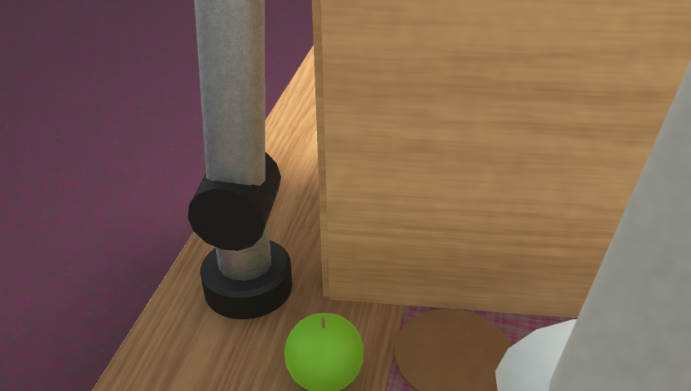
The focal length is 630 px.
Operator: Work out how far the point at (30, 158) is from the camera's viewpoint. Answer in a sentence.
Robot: I'd estimate 202.3 centimetres.
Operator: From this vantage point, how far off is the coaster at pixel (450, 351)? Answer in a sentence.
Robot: The depth is 53.5 centimetres.
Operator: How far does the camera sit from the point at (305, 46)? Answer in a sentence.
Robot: The depth is 276.7 centimetres.
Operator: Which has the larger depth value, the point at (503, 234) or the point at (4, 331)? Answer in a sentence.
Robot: The point at (4, 331) is the more distant one.
